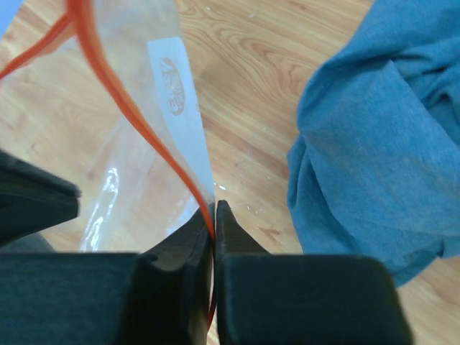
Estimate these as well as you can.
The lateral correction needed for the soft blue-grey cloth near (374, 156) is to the right.
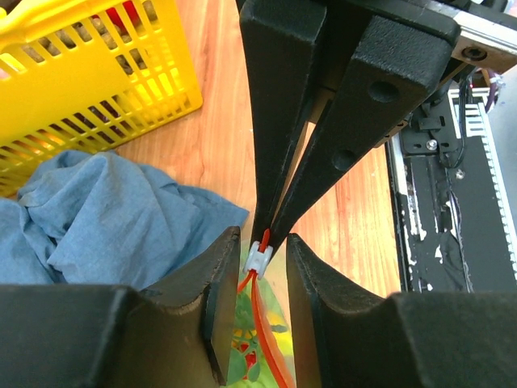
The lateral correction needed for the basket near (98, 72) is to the left.
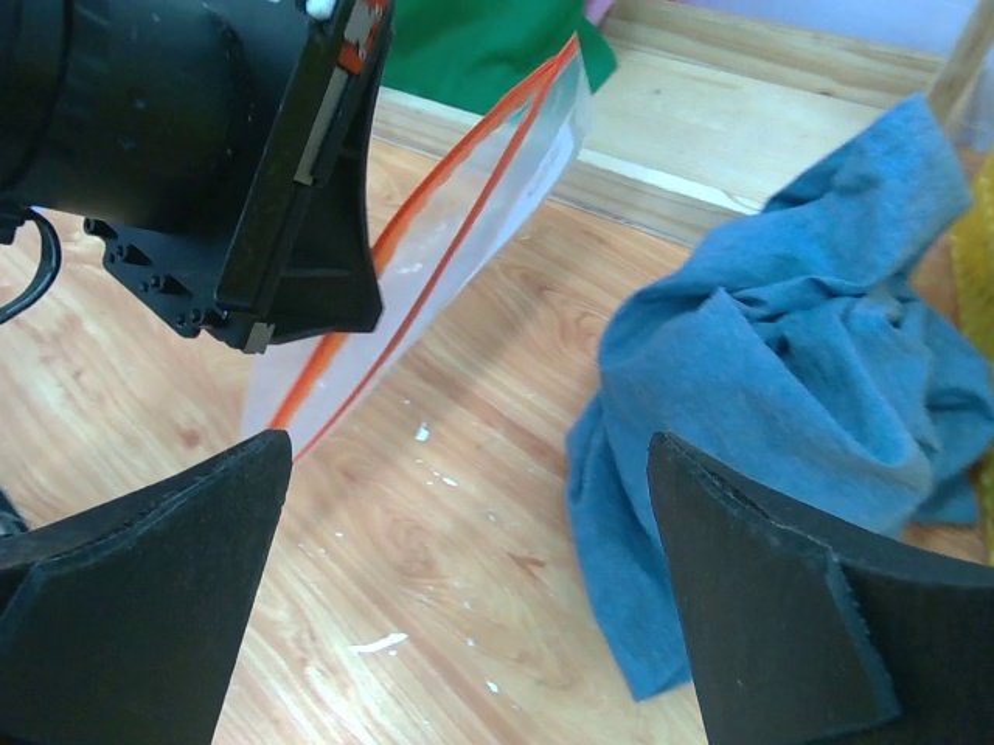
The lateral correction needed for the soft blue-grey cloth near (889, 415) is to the right.
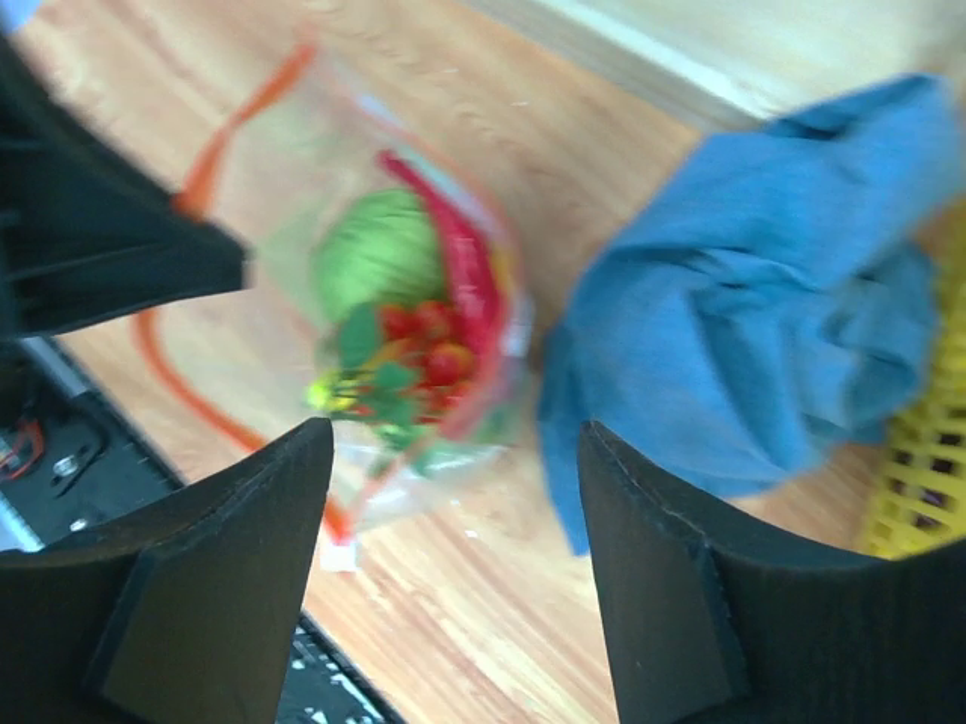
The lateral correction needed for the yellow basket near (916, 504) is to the right.
